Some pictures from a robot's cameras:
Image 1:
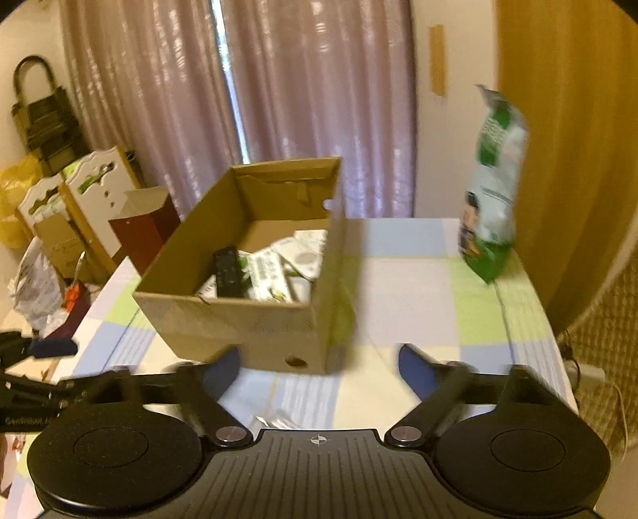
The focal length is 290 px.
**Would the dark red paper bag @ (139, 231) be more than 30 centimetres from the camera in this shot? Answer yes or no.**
yes

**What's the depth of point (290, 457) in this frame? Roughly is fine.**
5 centimetres

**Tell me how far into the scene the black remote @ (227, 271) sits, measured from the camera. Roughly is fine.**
42 centimetres

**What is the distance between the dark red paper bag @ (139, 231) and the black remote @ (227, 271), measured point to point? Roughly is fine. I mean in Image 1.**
17 centimetres

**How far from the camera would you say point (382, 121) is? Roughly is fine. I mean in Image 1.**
114 centimetres

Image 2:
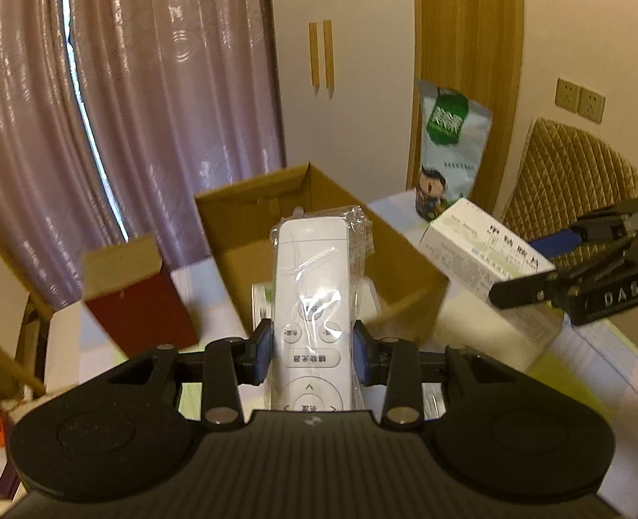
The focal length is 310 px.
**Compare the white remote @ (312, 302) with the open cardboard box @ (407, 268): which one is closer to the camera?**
the white remote

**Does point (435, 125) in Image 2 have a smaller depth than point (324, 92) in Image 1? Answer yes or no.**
yes

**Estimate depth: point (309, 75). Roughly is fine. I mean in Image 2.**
91 centimetres

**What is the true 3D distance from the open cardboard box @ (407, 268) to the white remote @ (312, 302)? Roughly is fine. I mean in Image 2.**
25 centimetres

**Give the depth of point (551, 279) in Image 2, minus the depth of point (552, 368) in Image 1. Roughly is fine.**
-14 centimetres

